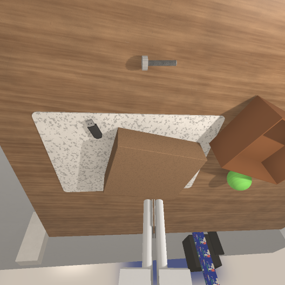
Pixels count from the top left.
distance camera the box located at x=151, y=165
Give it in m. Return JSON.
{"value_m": 0.337}
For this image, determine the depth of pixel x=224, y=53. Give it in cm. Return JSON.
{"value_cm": 25.7}
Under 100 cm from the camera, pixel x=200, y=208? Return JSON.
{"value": true}
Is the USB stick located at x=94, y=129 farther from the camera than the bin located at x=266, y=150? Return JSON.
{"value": false}
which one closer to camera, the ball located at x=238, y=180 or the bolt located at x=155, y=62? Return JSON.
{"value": "bolt"}
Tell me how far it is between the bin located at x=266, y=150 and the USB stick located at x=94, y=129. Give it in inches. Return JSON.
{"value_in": 15.6}
